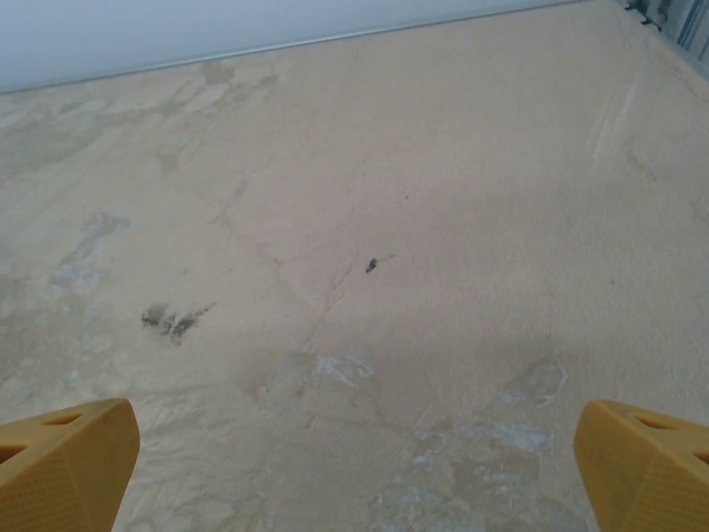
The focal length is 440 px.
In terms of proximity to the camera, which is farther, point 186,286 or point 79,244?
point 79,244

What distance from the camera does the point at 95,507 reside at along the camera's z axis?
0.269 ft

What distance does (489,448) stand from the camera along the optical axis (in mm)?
153

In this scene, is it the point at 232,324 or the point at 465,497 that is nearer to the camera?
the point at 465,497

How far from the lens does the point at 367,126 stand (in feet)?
0.938

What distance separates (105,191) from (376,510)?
0.816ft

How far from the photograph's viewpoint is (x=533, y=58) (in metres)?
0.314

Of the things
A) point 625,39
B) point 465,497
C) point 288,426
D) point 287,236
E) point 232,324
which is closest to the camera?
point 465,497

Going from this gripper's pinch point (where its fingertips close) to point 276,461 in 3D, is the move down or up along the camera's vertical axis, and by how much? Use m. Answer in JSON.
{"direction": "down", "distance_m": 0.039}

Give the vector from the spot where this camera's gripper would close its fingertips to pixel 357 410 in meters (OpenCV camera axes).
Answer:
(0.001, 0.023, 0.074)

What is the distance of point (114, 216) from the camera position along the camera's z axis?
0.261m

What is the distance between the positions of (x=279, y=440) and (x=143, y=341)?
0.084 meters

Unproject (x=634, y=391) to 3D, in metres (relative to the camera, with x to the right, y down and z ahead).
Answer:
(0.103, 0.047, 0.158)

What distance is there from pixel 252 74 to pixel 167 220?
0.542 feet

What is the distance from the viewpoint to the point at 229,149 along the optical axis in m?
0.290

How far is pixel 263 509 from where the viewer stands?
0.491ft

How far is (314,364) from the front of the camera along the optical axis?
182 millimetres

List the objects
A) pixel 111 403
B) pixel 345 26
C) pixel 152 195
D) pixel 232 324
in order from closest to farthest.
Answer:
pixel 111 403
pixel 232 324
pixel 152 195
pixel 345 26

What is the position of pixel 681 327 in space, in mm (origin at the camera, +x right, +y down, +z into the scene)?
(131, 25, 171)

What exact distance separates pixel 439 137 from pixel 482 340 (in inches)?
5.54

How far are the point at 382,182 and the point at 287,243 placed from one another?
0.215 feet

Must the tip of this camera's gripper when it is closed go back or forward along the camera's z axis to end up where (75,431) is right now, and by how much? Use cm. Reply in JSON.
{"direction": "back", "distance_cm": 1.7}

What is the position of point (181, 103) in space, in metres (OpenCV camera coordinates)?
(-0.133, -0.124, 0.337)

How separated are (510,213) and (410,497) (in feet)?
0.466

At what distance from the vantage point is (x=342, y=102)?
12.15 inches

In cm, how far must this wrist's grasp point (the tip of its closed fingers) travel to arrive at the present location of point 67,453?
5.3

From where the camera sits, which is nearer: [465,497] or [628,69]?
[465,497]
